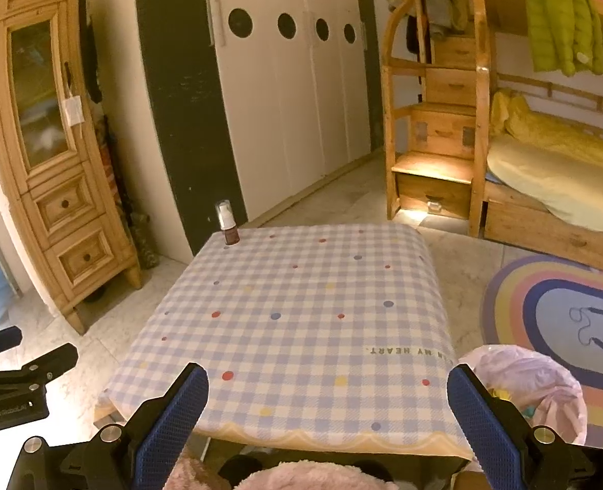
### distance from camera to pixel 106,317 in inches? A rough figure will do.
Looks like 49 inches.

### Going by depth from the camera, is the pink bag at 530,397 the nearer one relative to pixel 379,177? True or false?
True.

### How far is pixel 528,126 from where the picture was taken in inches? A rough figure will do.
65 inches, roughly.

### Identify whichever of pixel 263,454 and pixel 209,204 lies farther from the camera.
That would be pixel 209,204.

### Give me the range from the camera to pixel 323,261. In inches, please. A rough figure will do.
22 inches from the camera.

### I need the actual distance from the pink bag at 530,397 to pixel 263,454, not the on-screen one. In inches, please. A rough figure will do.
Approximately 24 inches.

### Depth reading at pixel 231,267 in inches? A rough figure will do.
Maybe 23 inches.

